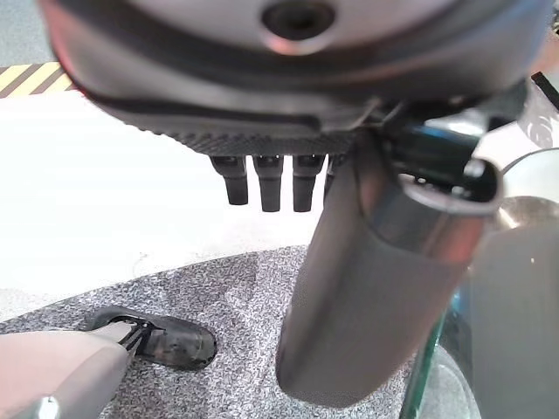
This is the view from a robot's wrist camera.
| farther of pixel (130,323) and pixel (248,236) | Pixel (248,236) |
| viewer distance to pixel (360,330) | 63 mm |
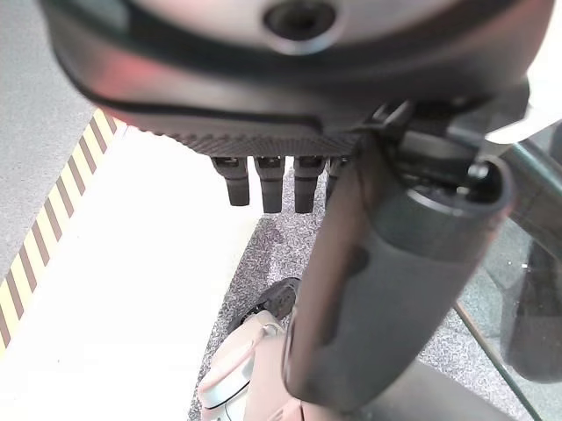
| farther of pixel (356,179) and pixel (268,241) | Pixel (268,241) |
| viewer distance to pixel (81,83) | 56 mm |
